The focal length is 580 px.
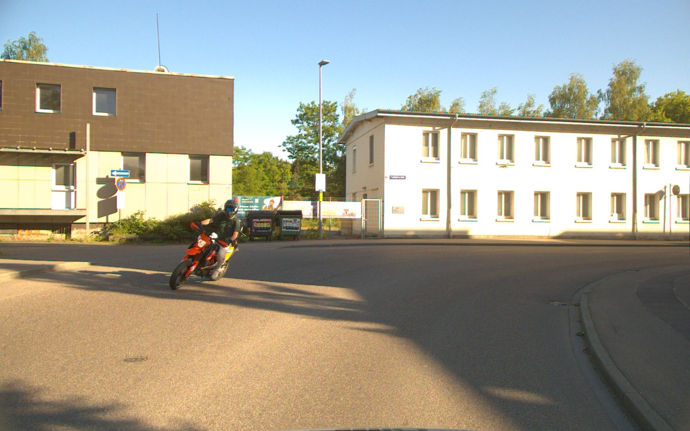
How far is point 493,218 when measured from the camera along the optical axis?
32.4 m

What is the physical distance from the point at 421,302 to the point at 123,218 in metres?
20.5

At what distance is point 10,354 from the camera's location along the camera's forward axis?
5977 millimetres

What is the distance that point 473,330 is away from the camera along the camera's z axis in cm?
802

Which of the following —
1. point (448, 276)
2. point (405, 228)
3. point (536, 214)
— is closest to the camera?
point (448, 276)

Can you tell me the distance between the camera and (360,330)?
25.6 feet

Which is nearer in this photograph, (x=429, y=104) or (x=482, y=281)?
(x=482, y=281)

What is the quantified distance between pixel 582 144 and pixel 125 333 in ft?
103

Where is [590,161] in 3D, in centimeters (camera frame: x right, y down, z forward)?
(1393, -280, 3372)

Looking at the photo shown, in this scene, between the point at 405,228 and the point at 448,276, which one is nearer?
the point at 448,276

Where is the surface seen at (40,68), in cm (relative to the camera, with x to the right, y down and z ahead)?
(-1366, -600, 2552)

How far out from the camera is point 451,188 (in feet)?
104

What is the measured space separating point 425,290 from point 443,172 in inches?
808

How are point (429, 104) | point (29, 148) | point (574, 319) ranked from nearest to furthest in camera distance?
point (574, 319) < point (29, 148) < point (429, 104)

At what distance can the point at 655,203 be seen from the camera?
34721 mm

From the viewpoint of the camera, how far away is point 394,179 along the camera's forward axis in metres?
31.2

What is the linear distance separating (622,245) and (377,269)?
19850mm

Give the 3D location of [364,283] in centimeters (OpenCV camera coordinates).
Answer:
(31, 151, 1287)

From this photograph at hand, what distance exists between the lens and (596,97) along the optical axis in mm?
72144

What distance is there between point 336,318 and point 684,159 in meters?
33.6

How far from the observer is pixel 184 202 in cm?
2790

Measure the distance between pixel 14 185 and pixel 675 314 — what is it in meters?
26.1

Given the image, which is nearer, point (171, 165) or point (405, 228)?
point (171, 165)
